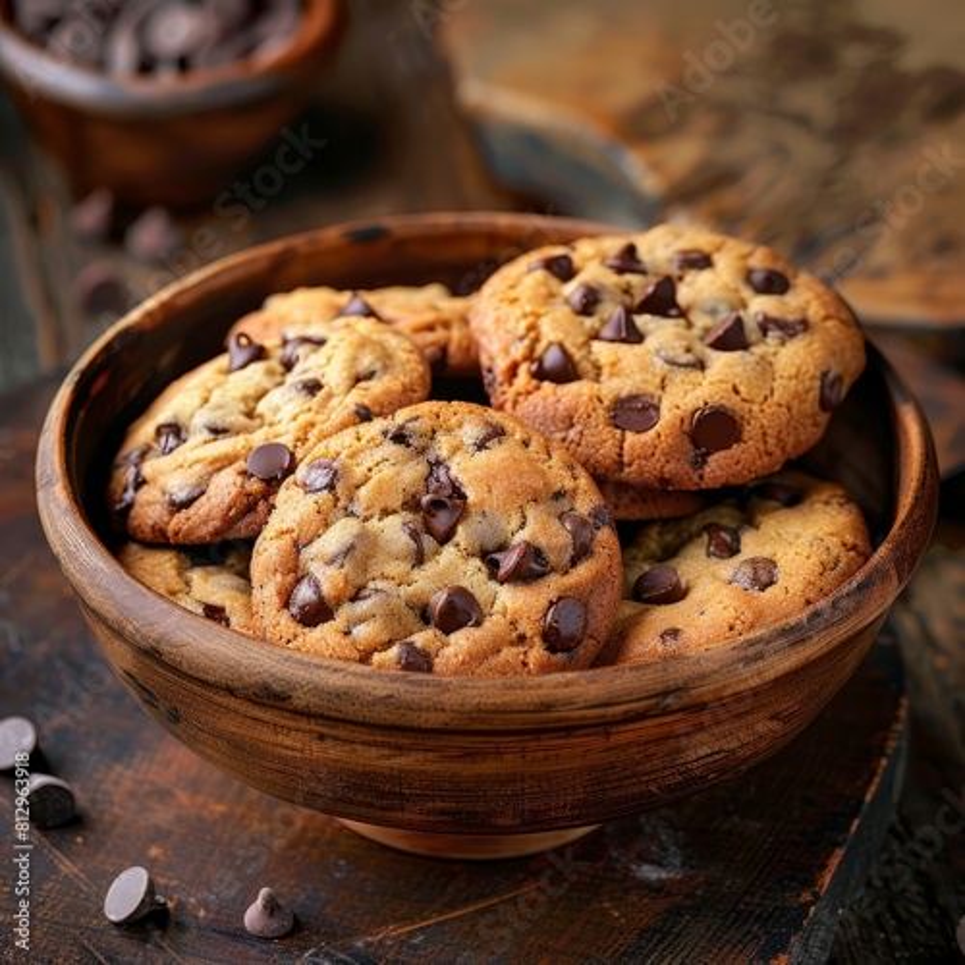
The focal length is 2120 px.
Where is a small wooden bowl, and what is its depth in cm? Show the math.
Location: (456, 722)
Endpoints: (39, 498), (834, 691)
Size in the image = √((834 - 39)² + (691 - 498)²) = 818 px
Actual size ≈ 16.2 cm
Depth = focal length · actual size / size in the image = 2120 · 16.2 / 818 = 42.0 cm
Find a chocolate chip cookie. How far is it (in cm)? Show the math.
Location: (668, 354)
Endpoints: (475, 330), (857, 373)
Size in the image = √((857 - 475)² + (373 - 330)²) = 384 px
Actual size ≈ 8.4 cm
Depth = focal length · actual size / size in the image = 2120 · 8.4 / 384 = 46.4 cm
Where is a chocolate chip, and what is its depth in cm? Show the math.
Location: (518, 562)
Endpoints: (487, 564), (547, 562)
Size in the image = √((547 - 487)² + (564 - 562)²) = 60 px
Actual size ≈ 1.2 cm
Depth = focal length · actual size / size in the image = 2120 · 1.2 / 60 = 42.4 cm
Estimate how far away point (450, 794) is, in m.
0.416
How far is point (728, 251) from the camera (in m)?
0.498
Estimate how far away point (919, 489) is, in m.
0.448
